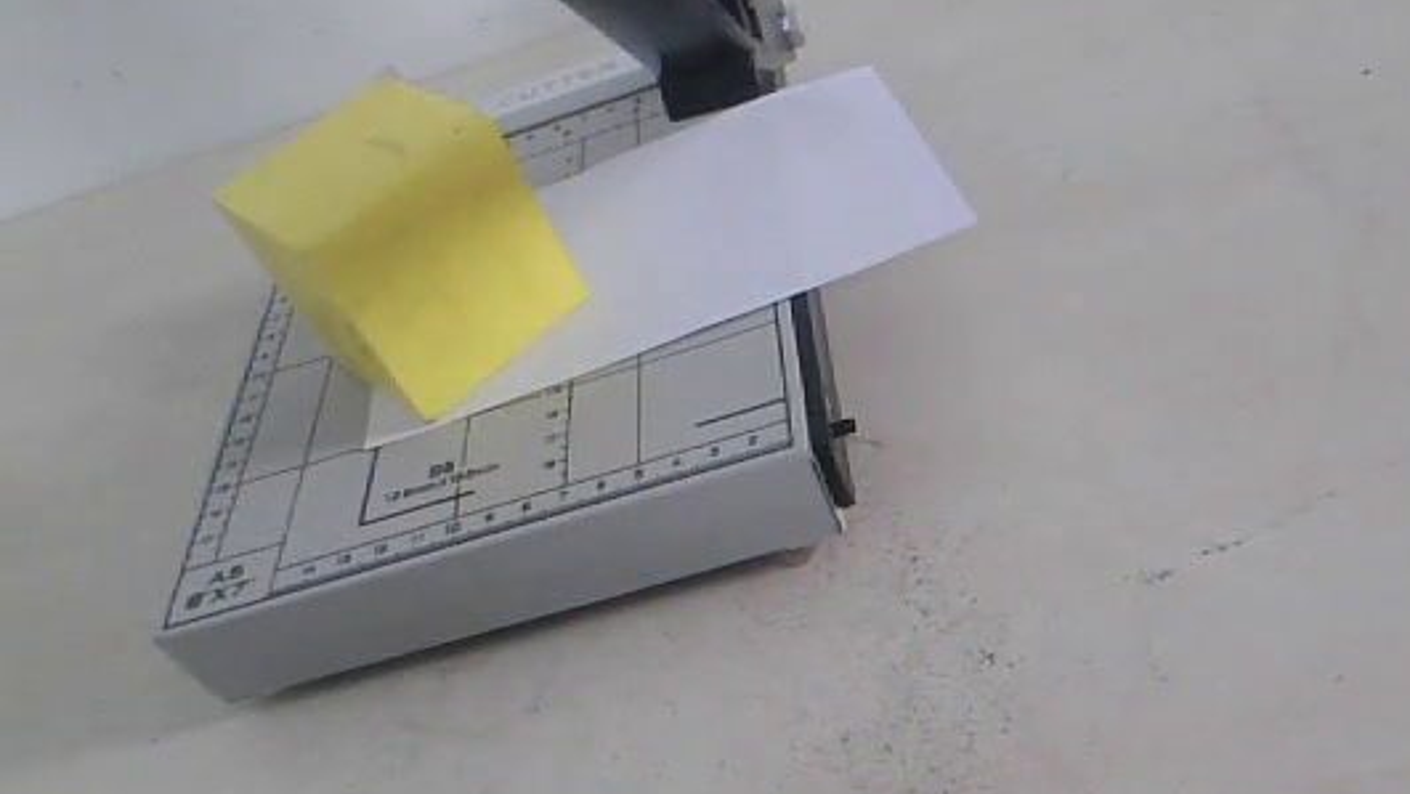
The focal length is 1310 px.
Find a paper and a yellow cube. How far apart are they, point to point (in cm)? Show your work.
Paper: at (811, 184), depth ~ 39.1 cm
Yellow cube: at (399, 224), depth ~ 33.6 cm
Difference across the image ~ 10.7 cm
Depth difference = 39.1 - 33.6 = 5.5 cm
Straight-line distance = sqrt(difference across the image**2 + depth difference**2) = sqrt(10.7**2 + 5.5**2) = 12.0 cm
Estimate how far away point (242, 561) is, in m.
0.350
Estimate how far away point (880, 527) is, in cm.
34.3
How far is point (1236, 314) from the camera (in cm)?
35.4
